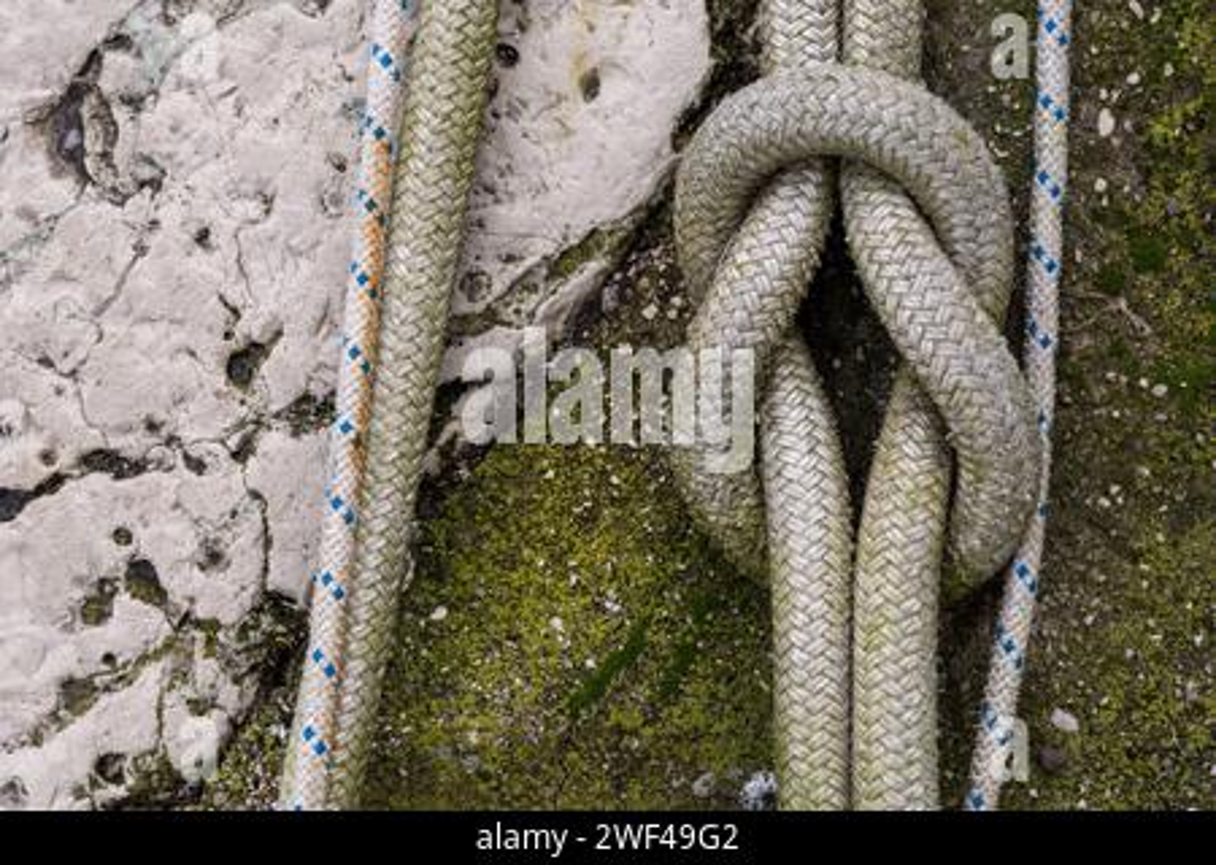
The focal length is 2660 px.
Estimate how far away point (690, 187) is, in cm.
82.0
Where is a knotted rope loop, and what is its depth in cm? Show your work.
Position in the image: (882, 255)
Edges: (763, 82), (1033, 498)
Span in pixels = √((1033 − 763)² + (498 − 82)²) = 496 px
Actual span ≈ 15.0 cm
Depth = focal length × actual span / span in pixels = 2660 × 15.0 / 496 = 80.4 cm
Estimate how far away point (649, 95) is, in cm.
85.1
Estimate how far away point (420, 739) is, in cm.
84.7
